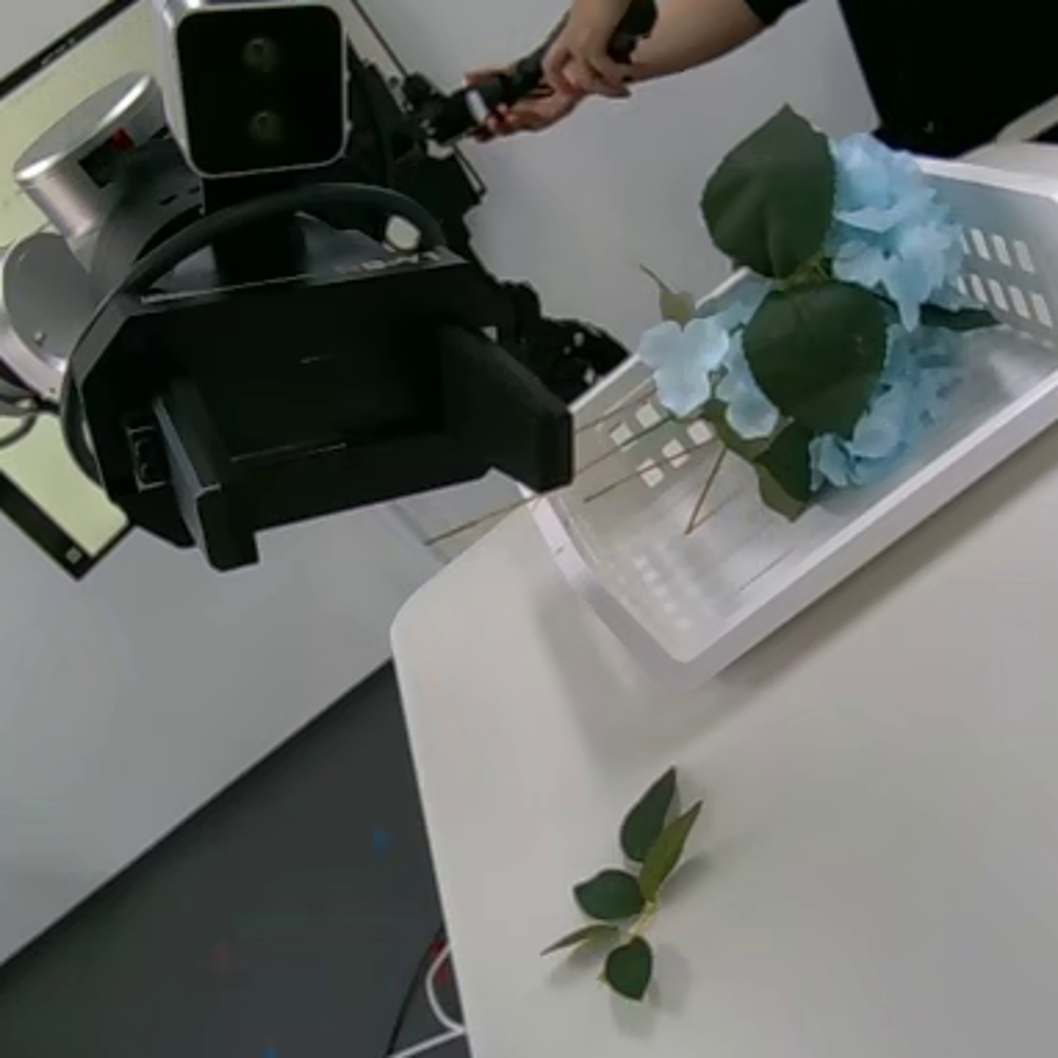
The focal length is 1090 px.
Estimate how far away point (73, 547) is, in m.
1.875
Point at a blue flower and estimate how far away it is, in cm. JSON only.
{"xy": [682, 366], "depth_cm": 72.5}
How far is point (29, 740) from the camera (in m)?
2.621
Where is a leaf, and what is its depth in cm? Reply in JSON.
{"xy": [774, 200], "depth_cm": 67.7}
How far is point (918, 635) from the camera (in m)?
0.613
